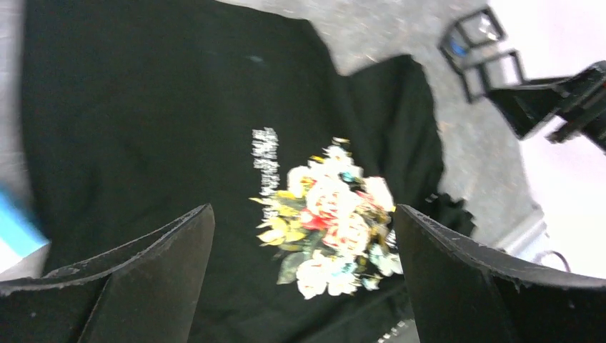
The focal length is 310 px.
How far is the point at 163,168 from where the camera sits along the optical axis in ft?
1.047

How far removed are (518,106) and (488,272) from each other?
370mm

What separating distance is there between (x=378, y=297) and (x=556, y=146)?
1.819ft

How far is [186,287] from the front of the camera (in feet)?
0.372

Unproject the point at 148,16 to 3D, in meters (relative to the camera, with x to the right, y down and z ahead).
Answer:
(-0.166, -0.162, 0.318)

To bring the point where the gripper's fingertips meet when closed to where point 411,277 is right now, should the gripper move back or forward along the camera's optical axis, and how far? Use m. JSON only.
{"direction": "back", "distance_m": 0.026}

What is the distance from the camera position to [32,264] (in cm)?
26.2

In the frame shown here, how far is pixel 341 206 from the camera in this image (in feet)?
1.421

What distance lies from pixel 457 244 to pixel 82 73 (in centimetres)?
34.1

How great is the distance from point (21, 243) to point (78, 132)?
103 mm

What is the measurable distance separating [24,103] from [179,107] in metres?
0.126

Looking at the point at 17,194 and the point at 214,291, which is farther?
the point at 214,291

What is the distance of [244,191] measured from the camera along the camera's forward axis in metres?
0.363

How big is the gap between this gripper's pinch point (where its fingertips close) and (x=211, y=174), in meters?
0.222

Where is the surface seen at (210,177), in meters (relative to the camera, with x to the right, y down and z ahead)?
(-0.108, 0.006, 0.343)

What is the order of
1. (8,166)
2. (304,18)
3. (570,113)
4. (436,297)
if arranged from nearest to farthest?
(436,297), (8,166), (570,113), (304,18)

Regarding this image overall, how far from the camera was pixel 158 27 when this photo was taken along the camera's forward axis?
1.057ft

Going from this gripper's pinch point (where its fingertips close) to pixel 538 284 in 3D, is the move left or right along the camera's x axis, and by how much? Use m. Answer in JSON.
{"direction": "right", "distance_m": 0.046}

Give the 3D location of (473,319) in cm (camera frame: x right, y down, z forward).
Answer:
(4.2, 3.8, 7.9)

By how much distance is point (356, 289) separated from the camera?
43.7cm

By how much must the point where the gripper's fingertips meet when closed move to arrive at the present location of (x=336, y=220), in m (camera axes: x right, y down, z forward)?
(0.041, 0.048, 0.279)

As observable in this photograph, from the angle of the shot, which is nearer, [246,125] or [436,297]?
[436,297]

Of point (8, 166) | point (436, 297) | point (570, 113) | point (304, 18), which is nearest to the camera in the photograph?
point (436, 297)

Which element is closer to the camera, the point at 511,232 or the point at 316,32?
the point at 316,32

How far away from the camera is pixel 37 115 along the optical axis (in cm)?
26.7

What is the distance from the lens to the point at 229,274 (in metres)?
0.348

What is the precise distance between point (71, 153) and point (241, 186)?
0.164m
